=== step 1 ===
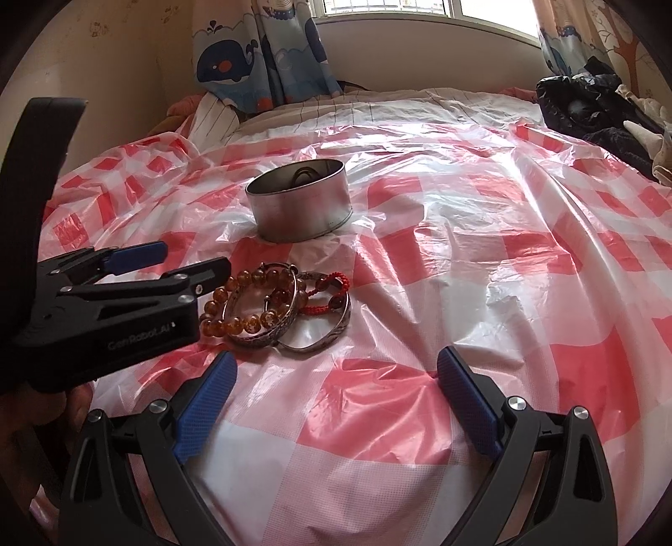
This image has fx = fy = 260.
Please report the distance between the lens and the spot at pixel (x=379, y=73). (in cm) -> 80.1
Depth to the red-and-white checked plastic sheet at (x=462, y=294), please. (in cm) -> 13.6
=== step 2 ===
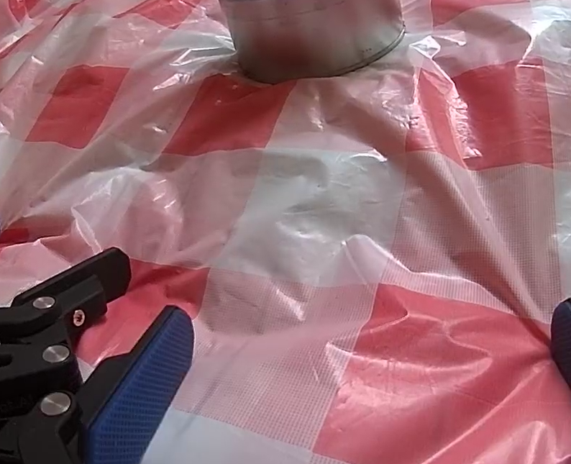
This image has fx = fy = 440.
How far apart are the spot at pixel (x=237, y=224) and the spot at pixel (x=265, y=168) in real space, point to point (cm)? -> 2.7
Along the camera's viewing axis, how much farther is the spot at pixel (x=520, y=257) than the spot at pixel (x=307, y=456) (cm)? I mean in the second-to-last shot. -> 6.9
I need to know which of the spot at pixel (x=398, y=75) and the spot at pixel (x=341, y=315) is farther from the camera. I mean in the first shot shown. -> spot at pixel (x=398, y=75)
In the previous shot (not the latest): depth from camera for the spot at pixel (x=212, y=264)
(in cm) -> 14.7
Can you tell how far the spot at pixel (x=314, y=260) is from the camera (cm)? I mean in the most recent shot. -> 13.8
